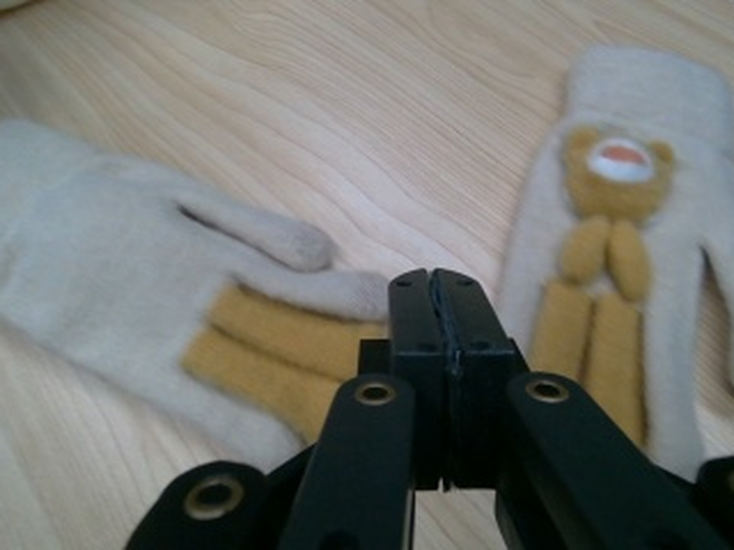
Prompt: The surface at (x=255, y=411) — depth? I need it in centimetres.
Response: 16.1 centimetres

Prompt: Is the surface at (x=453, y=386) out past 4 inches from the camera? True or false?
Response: false

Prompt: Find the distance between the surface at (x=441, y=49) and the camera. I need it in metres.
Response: 0.262 metres

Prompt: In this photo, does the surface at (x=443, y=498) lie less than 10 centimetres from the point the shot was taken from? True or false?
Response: false

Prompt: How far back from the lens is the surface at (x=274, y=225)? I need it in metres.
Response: 0.192 metres

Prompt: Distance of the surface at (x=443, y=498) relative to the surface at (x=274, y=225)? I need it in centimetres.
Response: 11.4 centimetres

